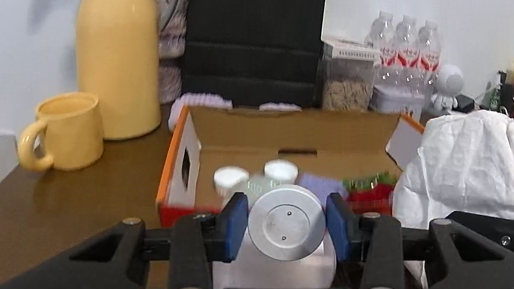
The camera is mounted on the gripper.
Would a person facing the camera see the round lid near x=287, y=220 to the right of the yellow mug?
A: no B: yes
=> A
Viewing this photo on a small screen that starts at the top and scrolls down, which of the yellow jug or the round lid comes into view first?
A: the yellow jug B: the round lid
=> A
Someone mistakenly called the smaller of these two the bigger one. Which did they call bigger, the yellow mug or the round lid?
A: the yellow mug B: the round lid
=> B
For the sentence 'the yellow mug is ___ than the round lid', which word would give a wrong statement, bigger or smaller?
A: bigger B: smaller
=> B
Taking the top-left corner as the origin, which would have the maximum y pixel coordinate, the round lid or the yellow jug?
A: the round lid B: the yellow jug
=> A
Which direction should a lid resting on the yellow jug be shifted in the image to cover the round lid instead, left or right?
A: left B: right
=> B
